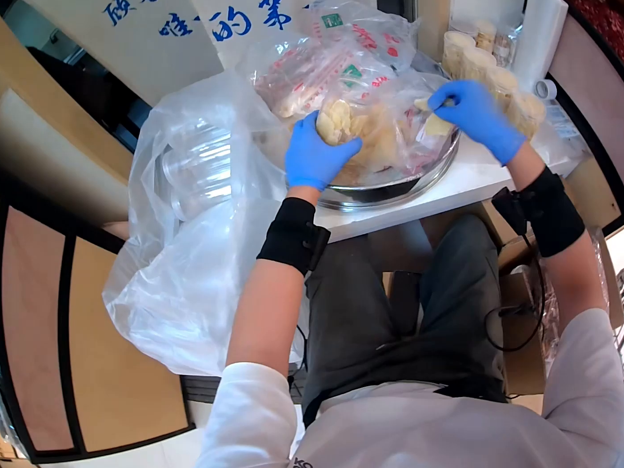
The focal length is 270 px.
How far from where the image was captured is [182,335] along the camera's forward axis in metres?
0.31

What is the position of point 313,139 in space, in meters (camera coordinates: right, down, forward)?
(0.003, -0.145, 0.401)

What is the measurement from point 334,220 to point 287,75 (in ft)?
1.18

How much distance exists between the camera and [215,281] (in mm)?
329

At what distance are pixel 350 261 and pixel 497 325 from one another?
335 millimetres

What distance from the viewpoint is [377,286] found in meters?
0.55

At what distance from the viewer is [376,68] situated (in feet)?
1.90

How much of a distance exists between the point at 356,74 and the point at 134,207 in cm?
57.1

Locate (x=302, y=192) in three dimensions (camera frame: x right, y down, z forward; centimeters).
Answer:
(-1.3, -5.8, 37.8)

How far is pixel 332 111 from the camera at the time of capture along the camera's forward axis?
0.39 m

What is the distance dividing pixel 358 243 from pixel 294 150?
0.777ft

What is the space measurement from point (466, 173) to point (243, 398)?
52.4 cm

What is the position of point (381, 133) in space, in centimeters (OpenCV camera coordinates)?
(13.3, -19.0, 48.4)

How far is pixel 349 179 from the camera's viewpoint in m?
0.53

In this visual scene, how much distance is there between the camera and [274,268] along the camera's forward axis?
33.7cm

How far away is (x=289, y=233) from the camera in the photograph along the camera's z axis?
0.36 m

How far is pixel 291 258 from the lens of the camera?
35.1 centimetres

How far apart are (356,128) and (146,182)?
0.38m
